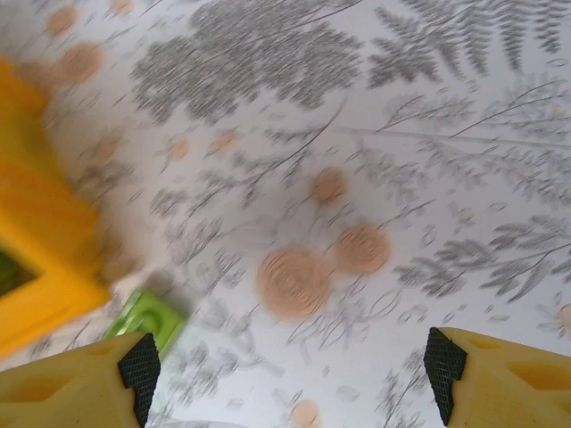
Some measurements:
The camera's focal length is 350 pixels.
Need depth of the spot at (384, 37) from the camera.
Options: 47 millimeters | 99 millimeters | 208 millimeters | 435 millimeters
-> 208 millimeters
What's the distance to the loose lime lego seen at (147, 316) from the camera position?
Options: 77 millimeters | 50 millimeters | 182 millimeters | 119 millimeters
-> 182 millimeters
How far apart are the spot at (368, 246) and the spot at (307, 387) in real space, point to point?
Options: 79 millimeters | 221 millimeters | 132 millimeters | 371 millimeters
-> 79 millimeters
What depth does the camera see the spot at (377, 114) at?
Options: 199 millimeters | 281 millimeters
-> 199 millimeters
